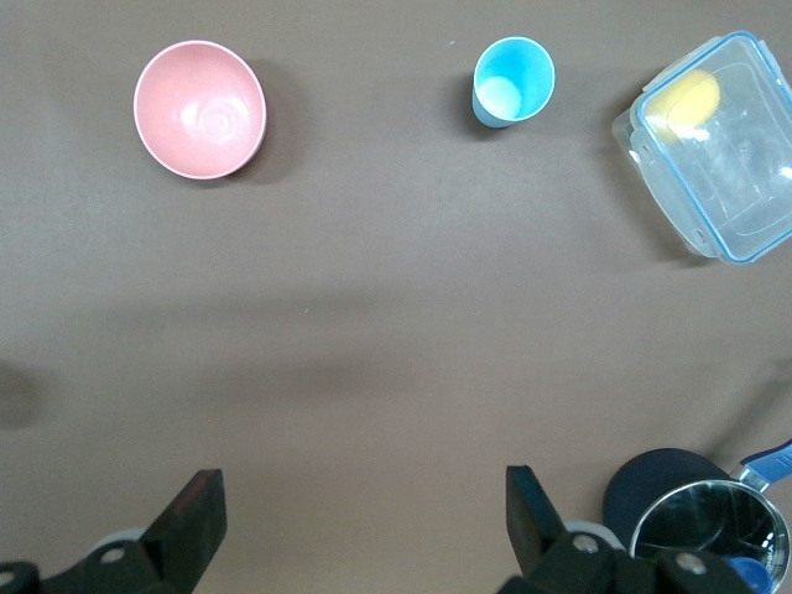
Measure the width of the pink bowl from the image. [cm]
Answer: 13.2 cm.
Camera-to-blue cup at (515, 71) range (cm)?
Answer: 49.7 cm.
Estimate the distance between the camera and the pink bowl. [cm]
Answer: 51.7 cm.
